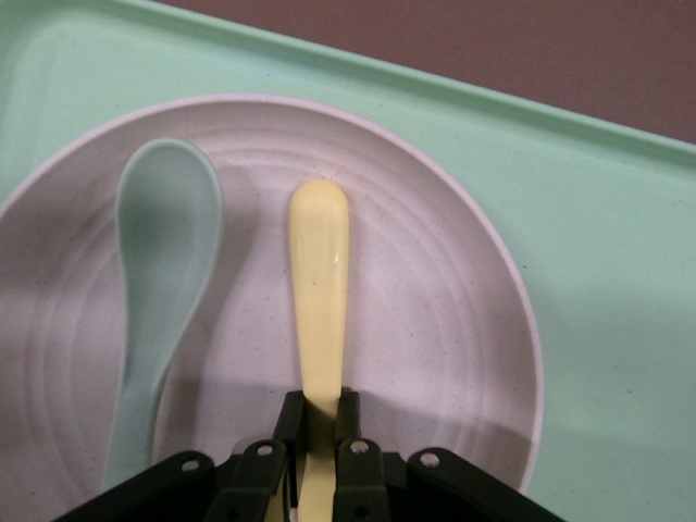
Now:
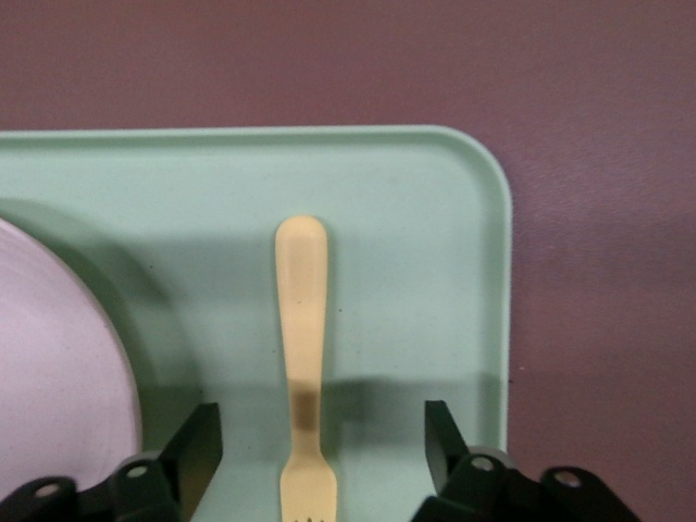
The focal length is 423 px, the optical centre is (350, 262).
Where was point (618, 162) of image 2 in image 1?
out of view
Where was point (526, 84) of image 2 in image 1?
out of view
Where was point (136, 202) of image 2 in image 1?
[533, 192]
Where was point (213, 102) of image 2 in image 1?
[638, 110]
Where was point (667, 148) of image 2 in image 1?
out of view
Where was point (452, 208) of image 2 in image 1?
out of view
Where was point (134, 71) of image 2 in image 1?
[563, 52]
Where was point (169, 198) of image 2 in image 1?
[569, 197]
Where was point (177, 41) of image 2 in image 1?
[618, 35]
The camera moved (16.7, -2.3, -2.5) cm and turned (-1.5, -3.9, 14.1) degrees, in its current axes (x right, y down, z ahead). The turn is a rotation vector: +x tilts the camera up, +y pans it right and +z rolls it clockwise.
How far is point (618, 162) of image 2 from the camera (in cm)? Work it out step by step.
In image 1: out of view, so can't triangulate
Estimated depth ≈ 17.8 cm
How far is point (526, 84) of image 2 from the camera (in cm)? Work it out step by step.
In image 1: out of view, so can't triangulate
Estimated depth ≈ 17.8 cm
